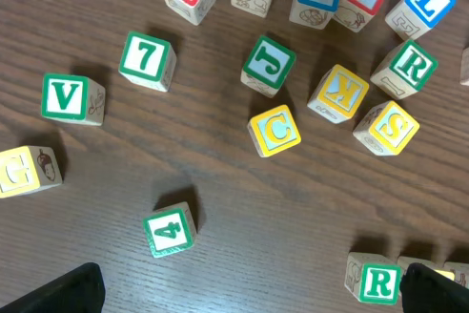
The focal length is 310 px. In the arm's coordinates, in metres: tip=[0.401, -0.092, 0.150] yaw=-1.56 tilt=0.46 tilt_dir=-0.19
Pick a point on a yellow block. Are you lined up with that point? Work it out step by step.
Yellow block: pixel (395, 127)
Where the gripper would land: (229, 212)
Gap right in the image ≈ 0.121 m
Gap up in the image ≈ 0.067 m
Image right, in the arm's axes = (cos(yaw), sin(yaw)) = (cos(-1.56), sin(-1.56)) = (0.011, -1.000)
Image up, in the arm's axes = (-sin(yaw), cos(yaw)) = (1.000, 0.011)
Move = gap right × image right + gap up × image up = 0.121 × (0.011, -1.000) + 0.067 × (1.000, 0.011) = (0.068, -0.120) m
Goal = tip + move = (0.401, -0.092) + (0.068, -0.120) = (0.469, -0.212) m
Length of the move = √(0.068² + (-0.120)²) = 0.138 m
Lined up (within 0.02 m)? 0.138 ≥ 0.02, so no
